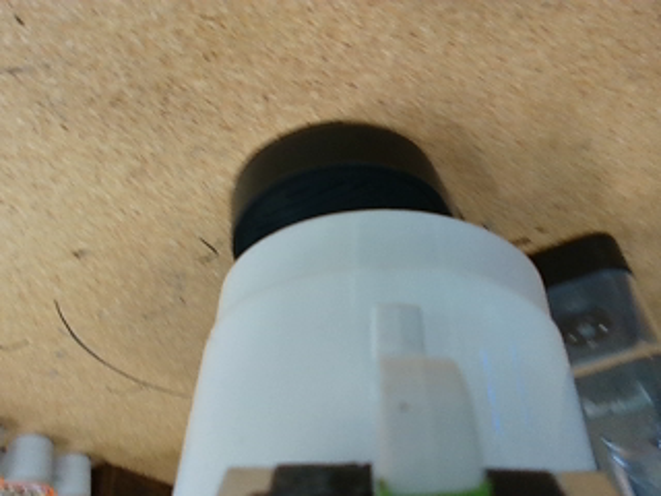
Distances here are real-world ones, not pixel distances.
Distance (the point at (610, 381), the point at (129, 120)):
11.9 in.
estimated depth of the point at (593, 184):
14.7 in.
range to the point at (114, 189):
13.2 in.
